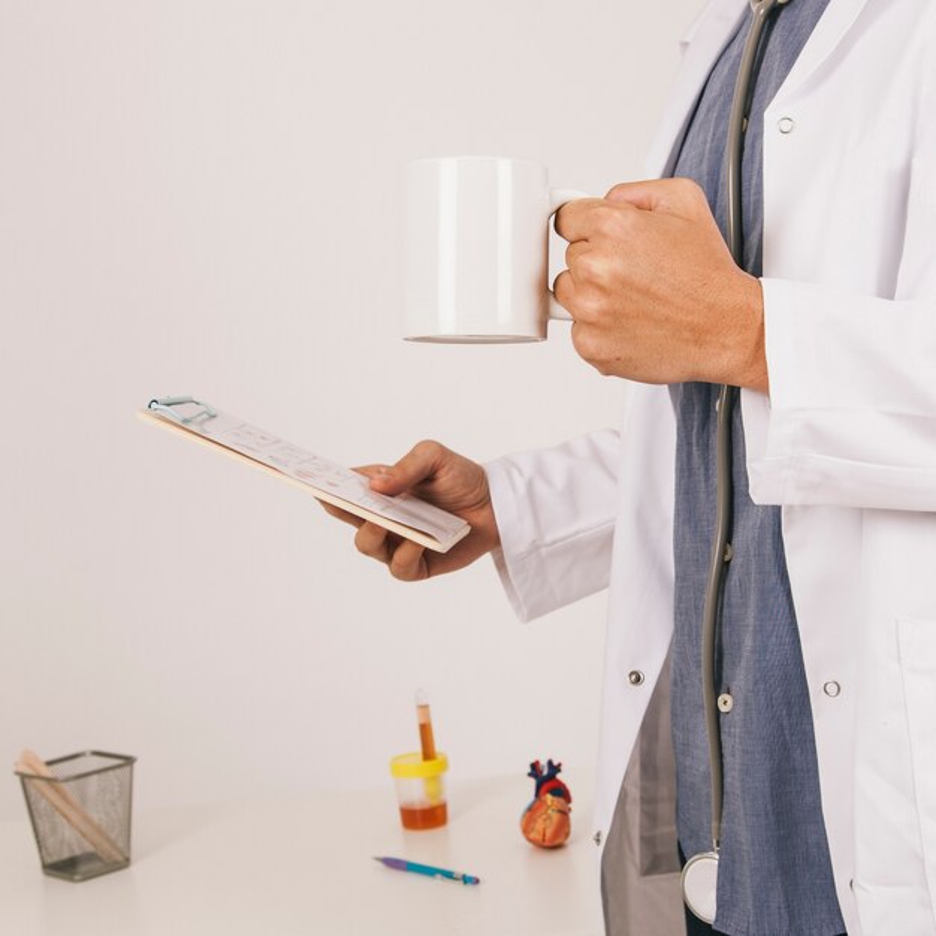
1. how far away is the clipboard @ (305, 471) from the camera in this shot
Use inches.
54.2 inches.
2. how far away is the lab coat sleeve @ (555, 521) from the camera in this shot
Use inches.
63.6 inches.
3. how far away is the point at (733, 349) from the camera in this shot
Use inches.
48.1 inches.
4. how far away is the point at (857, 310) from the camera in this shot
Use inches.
47.3 inches.
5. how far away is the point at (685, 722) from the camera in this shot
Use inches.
55.7 inches.
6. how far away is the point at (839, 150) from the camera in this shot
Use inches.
50.8 inches.
